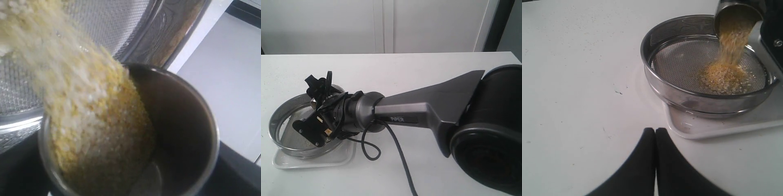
**Question:** How far is the sieve located at (685, 95) from the end effector fingertips? Use meters. Number only.
**Answer:** 0.14

**Question:** What's the left/right, up/down, in/out move that gets the jaws onto the small steel cup located at (734, 12)? Use meters. Number only. Count right and down and forward as positive.
**Answer:** [0.10, -0.07, 0.17]

**Question:** Is 0.3 m more than the distance from the fingertips to the white tray located at (726, 126)? Answer yes or no.
**Answer:** yes

